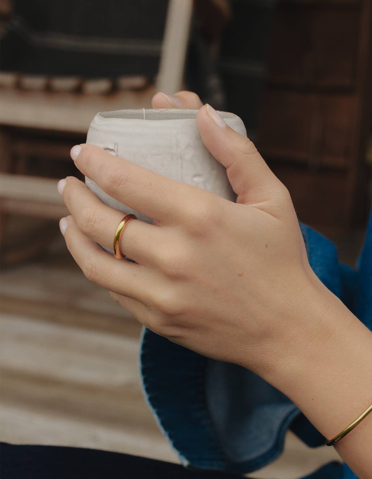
Compute the depth of the gold ring at (x=120, y=234) in camera coordinates.
A) 34.5 cm
B) 62.9 cm
=> A
I want to know how far the ceramic cup at (x=161, y=148) is from the camera.
A) 6.7 cm
B) 20.2 cm
C) 11.6 cm
D) 35.0 cm
=> D
From where this photo was taken, how far away is the spot at pixel (x=349, y=341)?
A) 61.7 cm
B) 35.5 cm
=> B
Less than 56 cm from the camera: is that where the spot at pixel (x=143, y=131) is?
A) No
B) Yes
=> B
If you stretched a string from the gold ring at (x=120, y=234) straight to the ceramic cup at (x=161, y=148), how long would it be?
A) 9.6 cm
B) 4.8 cm
=> B
Any idea how far the spot at pixel (x=174, y=173) is from the spot at pixel (x=349, y=341)?
A) 111.8 cm
B) 12.1 cm
C) 53.3 cm
D) 25.5 cm
=> B
